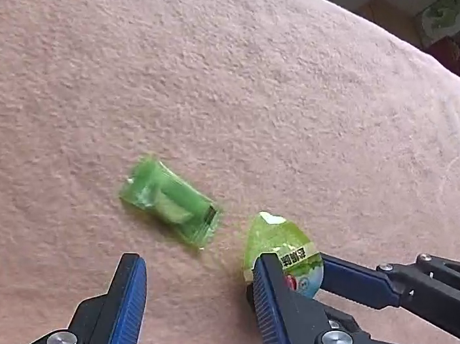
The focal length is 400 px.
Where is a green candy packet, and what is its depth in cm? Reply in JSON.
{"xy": [153, 188], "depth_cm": 18.1}
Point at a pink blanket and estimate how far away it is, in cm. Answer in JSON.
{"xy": [84, 44], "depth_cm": 18.9}
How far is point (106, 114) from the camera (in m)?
0.183
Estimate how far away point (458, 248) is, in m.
0.276
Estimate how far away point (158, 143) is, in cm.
19.0
